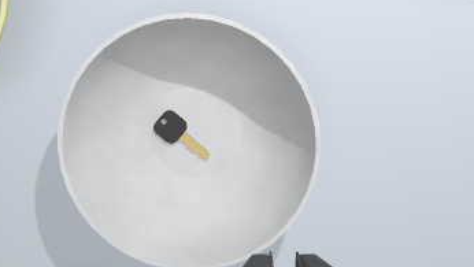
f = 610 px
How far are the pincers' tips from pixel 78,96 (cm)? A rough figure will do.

27cm

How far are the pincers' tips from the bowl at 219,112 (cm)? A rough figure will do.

29cm

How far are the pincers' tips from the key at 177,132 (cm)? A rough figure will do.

29cm

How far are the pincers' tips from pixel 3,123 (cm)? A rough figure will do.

34cm

